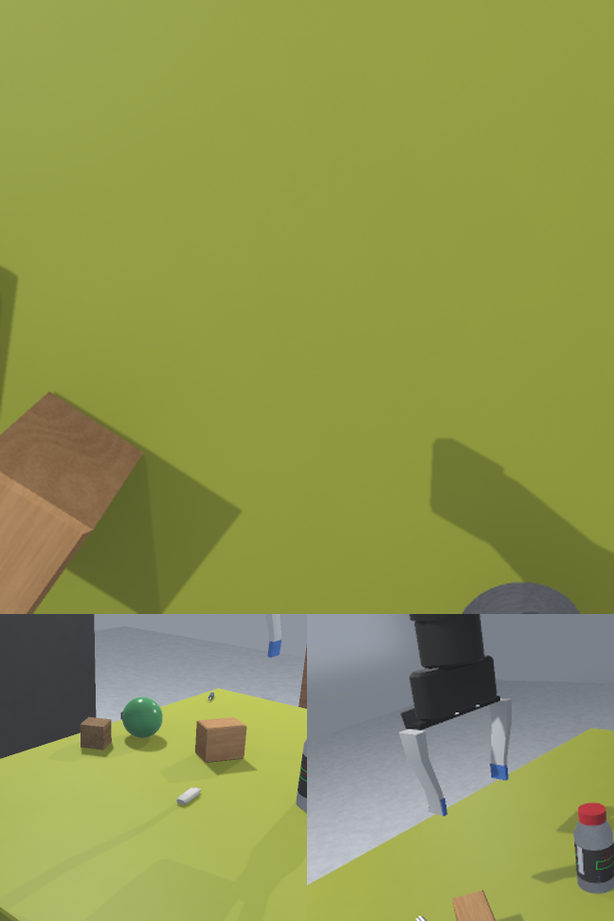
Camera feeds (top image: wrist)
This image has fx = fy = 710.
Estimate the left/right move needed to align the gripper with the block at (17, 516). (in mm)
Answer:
left by 72 millimetres
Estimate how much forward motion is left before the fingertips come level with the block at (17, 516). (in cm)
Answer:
8.1 centimetres
